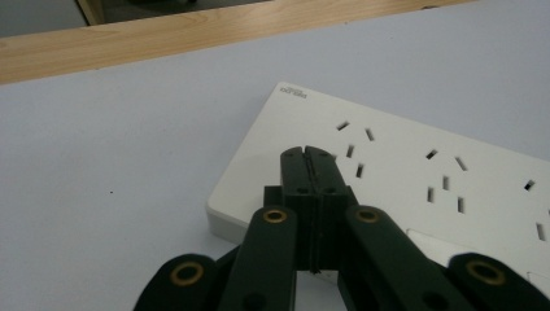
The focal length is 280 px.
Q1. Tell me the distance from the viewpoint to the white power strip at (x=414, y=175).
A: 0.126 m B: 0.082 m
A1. A

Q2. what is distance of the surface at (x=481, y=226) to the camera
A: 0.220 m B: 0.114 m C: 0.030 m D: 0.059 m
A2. B

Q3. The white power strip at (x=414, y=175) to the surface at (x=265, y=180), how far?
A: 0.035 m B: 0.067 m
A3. B

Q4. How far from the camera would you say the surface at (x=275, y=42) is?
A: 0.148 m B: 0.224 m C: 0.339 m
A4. B

